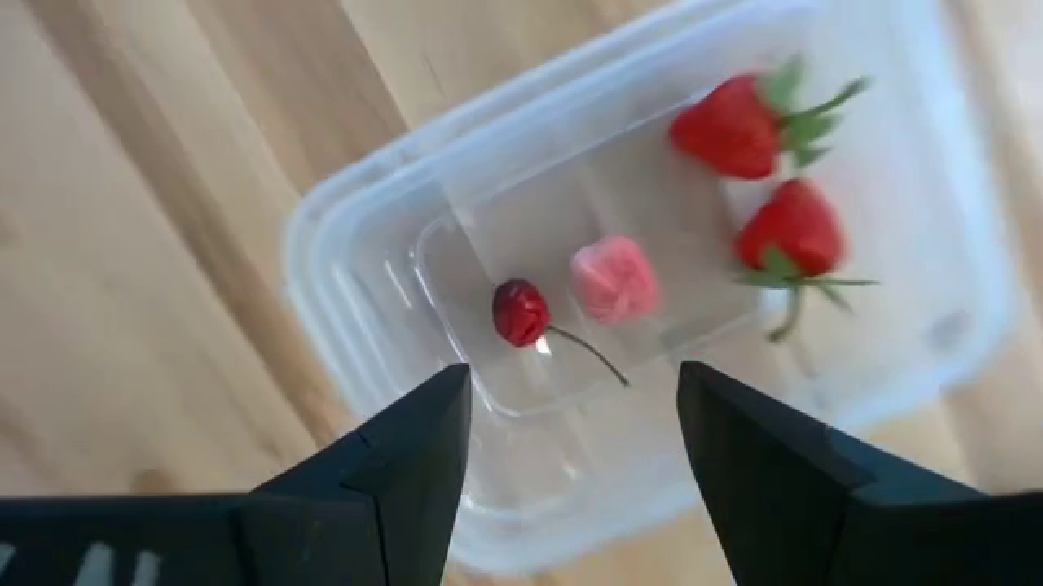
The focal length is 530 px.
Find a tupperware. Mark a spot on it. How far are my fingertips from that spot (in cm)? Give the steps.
Where the fingertips would meet: pixel (577, 387), depth ~ 10.9 cm
Tupperware: pixel (541, 171), depth ~ 17.7 cm
Ahead = object depth - fingertip depth = 17.7 - 10.9 = 6.8 cm
Right of the fingertips ~ -0.5 cm
Down from the fingertips ~ -6.1 cm
Total distance = sqrt(ahead**2 + right**2 + down**2) = sqrt(6.8**2 + (-0.5)**2 + (-6.1)**2) = 9.1 cm
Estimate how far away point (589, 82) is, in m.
0.172
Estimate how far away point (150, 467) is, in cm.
18.9
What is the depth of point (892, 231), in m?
0.190
